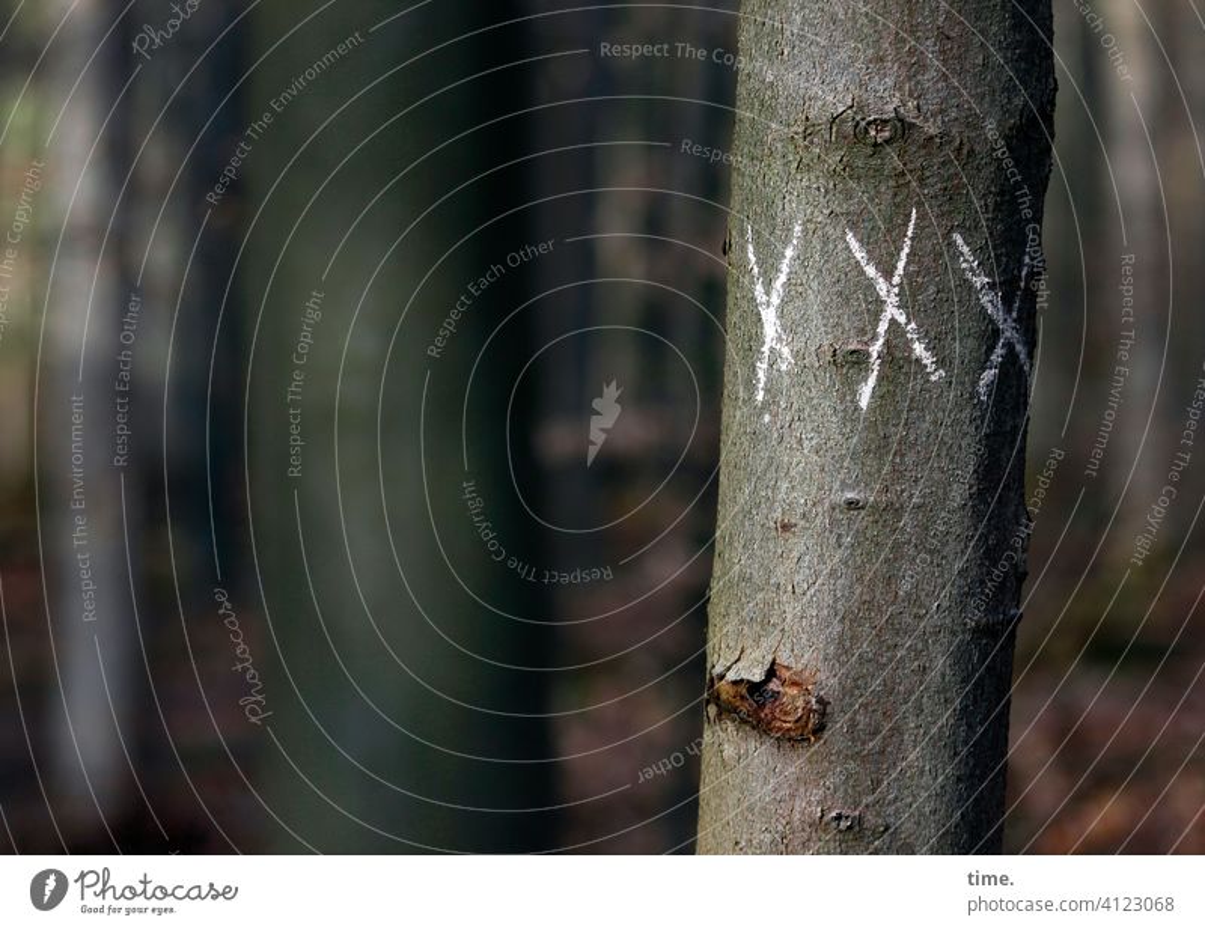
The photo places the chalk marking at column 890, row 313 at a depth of 1.2 m.
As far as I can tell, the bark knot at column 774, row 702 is 1.3 m from the camera.
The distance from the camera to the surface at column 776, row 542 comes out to 1.3 m.
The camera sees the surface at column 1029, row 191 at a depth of 1.3 m.
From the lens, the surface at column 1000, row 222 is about 1.2 m away.
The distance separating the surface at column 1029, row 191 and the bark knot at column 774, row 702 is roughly 0.4 m.
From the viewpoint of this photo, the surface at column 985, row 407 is 1.3 m away.
